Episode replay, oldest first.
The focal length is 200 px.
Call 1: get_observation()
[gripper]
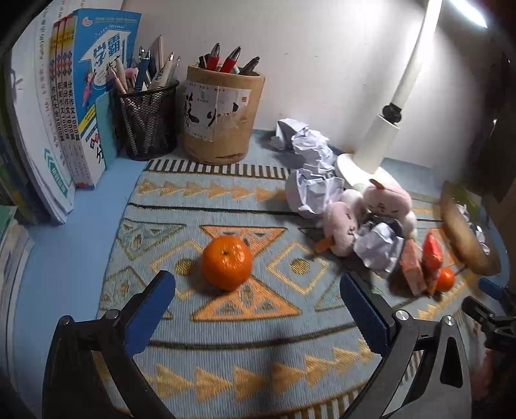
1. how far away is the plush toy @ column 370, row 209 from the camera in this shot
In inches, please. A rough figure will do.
around 7 in
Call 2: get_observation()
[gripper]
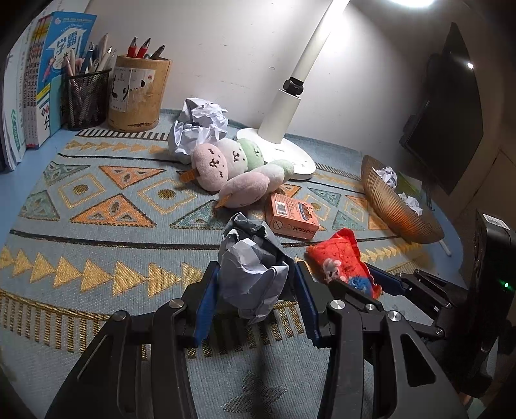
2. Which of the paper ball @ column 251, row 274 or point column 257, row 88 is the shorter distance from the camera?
the paper ball @ column 251, row 274
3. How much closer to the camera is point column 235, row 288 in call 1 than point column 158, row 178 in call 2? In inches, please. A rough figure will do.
2 in
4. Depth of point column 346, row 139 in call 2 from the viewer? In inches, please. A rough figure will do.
around 19 in
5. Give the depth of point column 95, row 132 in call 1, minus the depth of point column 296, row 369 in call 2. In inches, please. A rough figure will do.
2 in
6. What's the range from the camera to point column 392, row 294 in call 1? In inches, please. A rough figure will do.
around 7 in
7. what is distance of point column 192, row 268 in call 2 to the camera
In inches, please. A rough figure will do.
around 6 in
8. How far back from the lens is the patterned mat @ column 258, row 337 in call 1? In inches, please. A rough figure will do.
around 5 in
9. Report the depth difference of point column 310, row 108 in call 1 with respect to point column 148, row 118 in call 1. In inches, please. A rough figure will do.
around 3 in
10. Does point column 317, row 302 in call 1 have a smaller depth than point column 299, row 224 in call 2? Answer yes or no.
yes
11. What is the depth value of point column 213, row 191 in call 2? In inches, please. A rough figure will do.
around 9 in
